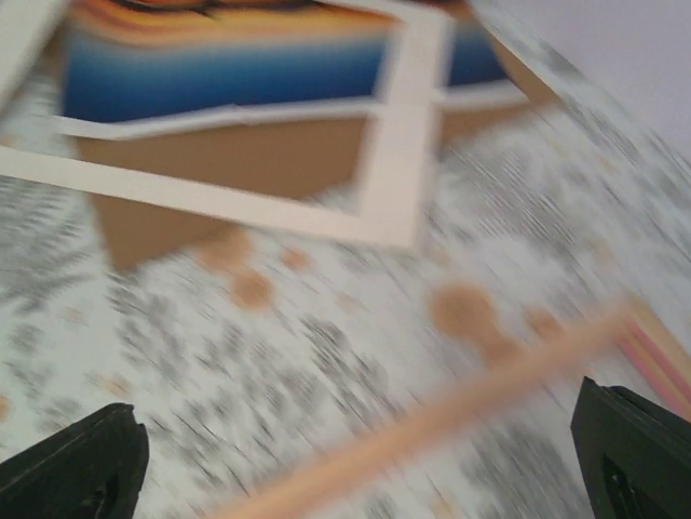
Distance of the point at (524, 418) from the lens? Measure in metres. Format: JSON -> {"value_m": 0.277}
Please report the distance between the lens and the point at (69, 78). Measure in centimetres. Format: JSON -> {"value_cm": 40.8}
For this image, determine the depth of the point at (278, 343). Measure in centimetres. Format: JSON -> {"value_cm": 29.6}
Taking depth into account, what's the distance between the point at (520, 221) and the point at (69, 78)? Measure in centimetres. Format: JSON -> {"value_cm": 40.3}
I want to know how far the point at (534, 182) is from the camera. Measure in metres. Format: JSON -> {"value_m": 0.376}
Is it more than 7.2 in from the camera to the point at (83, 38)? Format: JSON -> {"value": true}
